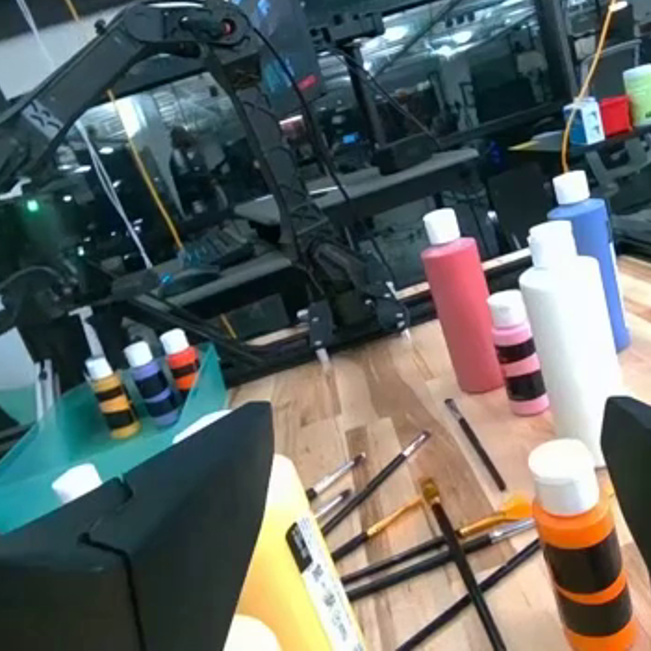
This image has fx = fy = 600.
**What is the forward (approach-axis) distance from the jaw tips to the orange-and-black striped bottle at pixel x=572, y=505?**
10.9 cm

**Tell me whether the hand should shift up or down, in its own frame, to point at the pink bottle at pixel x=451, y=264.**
down

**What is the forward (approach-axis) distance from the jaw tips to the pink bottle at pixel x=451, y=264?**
40.0 cm

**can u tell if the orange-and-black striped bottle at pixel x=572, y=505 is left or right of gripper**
right

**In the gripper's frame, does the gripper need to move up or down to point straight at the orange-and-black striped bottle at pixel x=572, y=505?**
down

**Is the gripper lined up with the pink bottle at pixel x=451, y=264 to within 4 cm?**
no

